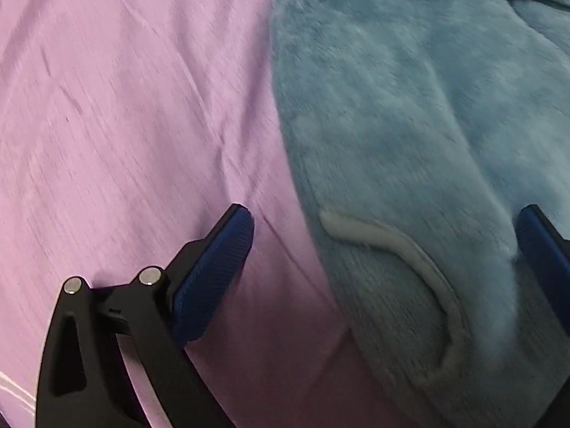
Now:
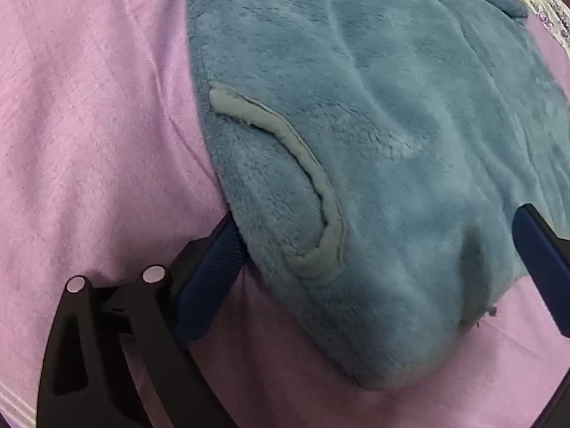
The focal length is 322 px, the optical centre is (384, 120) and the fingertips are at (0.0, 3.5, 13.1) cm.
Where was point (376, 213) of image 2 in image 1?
[501, 318]
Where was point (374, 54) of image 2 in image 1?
[488, 129]
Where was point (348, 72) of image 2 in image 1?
[465, 165]
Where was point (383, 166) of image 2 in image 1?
[509, 266]
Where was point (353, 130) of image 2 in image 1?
[479, 235]
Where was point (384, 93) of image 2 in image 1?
[503, 177]
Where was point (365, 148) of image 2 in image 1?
[491, 252]
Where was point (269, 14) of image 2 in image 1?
[372, 107]
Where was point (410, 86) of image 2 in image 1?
[530, 158]
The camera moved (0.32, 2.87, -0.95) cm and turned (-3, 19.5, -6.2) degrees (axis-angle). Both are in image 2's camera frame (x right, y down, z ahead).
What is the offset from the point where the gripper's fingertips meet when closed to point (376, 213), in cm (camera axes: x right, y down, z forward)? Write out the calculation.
Match in image 1: (501, 318)
Lens distortion: too large to triangulate
Depth ~ 10.2 cm
Right of the camera = (x - centre x) * depth / focal length = (376 - 384) * 10.2 / 322 = -0.3 cm
Down from the camera = (y - centre y) * depth / focal length = (213 - 120) * 10.2 / 322 = 2.9 cm
Offset = (right, down, depth) - fingertips = (-0.3, 2.9, 10.2) - (0.0, 3.5, 13.1) = (-0.3, -0.6, -2.9) cm
Between the fingers? maybe
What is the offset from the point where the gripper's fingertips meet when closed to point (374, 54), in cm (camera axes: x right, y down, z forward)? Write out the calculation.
Match in image 1: (488, 129)
Lens distortion: small
With the camera's turn undone = (488, 129) rotated by (3, -19.5, 6.2) degrees = (375, 117)
Shift in y = 117 - 54 = 63 px
Pixels from centre = 117 - 120 = -3 px
Depth = (focal length * move down - pixels from centre * move ahead) / shift = (322 * 2.87 - (-3) * (-0.95)) / 63 = (924.14 - 2.85) / 63 = 921.29 / 63 = 14.6 cm
Right of the camera = (x - centre x) * depth / focal length = (374 - 384) * 14.6 / 322 = -0.5 cm
Down from the camera = (y - centre y) * depth / focal length = (54 - 120) * 14.6 / 322 = -3.0 cm
Offset = (right, down, depth) - fingertips = (-0.5, -3.0, 14.6) - (0.0, 3.5, 13.1) = (-0.5, -6.5, 1.5) cm
Between the fingers? no
